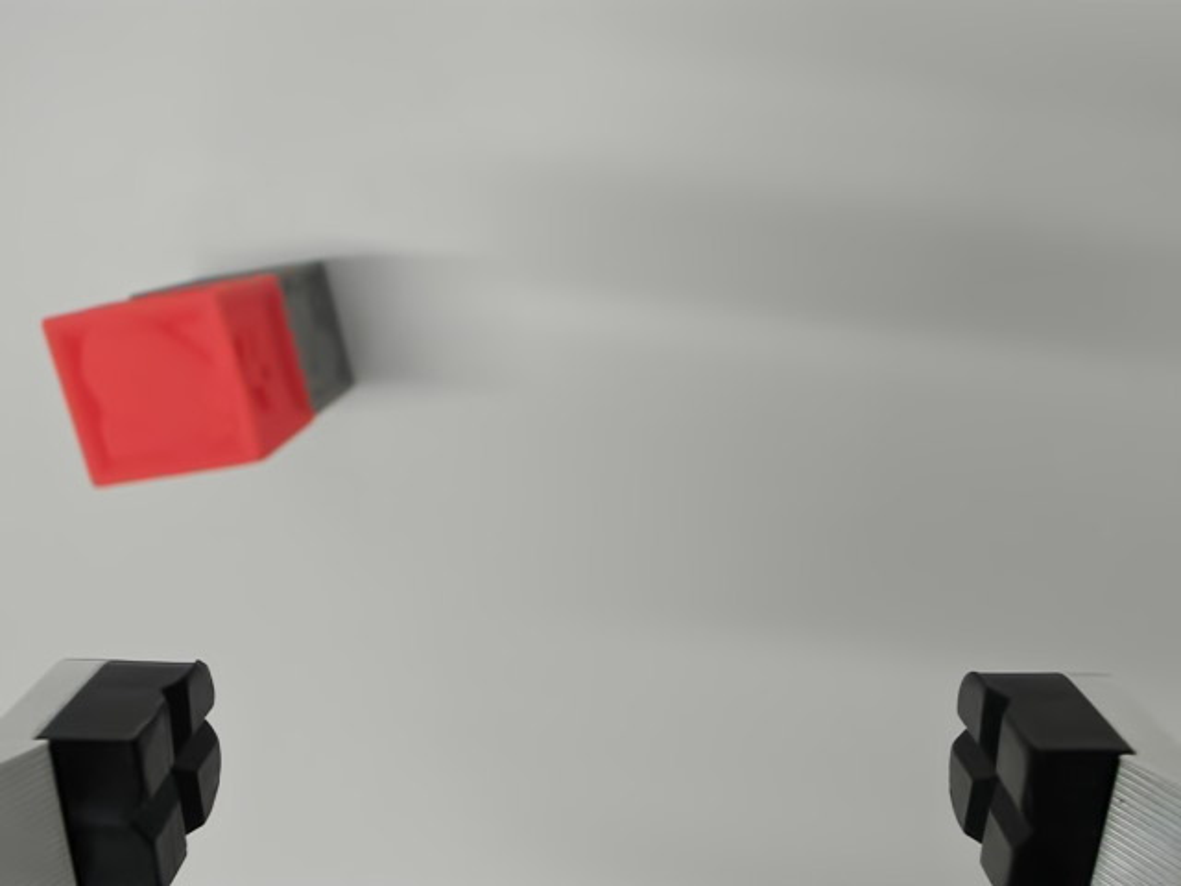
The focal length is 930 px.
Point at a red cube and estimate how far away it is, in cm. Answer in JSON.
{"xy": [170, 384], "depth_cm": 28.7}
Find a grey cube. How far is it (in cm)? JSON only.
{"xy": [320, 335], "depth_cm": 36.5}
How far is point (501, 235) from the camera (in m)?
0.378
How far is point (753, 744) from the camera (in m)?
0.432
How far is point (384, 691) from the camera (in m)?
0.430
